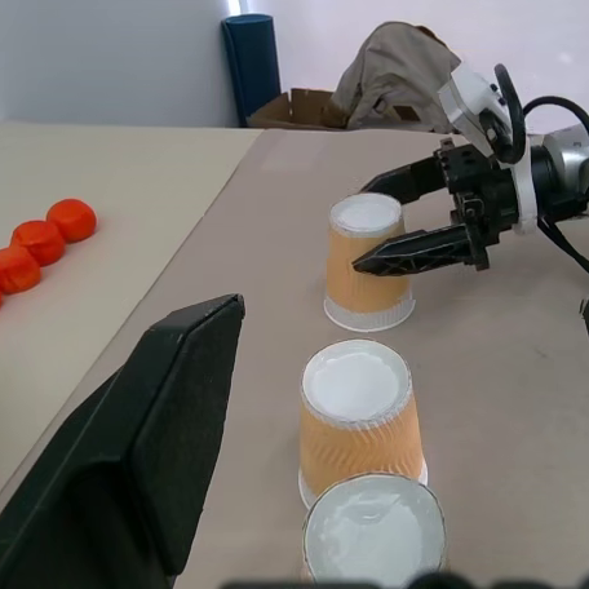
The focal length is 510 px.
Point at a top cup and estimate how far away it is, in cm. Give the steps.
Location: (363, 304)
Opposite edges: (369, 193), (369, 331)
Size in the image = 331 - 193 = 138 px
True size ≈ 10.0 cm
Distance from the camera = focal length * true size / size in the image = 510 * 10.0 / 138 = 37.0 cm
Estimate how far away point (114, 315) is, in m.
0.396
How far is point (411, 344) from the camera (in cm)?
36.1
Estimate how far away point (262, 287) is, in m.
0.419
